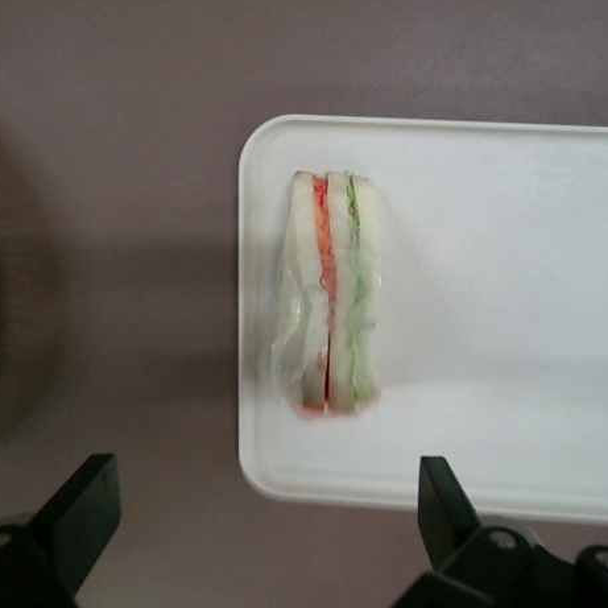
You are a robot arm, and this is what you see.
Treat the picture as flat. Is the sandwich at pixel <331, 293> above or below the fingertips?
Above.
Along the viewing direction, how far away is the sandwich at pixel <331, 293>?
~273 mm.
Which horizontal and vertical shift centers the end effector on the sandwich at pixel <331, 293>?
Right 24 mm / up 36 mm.
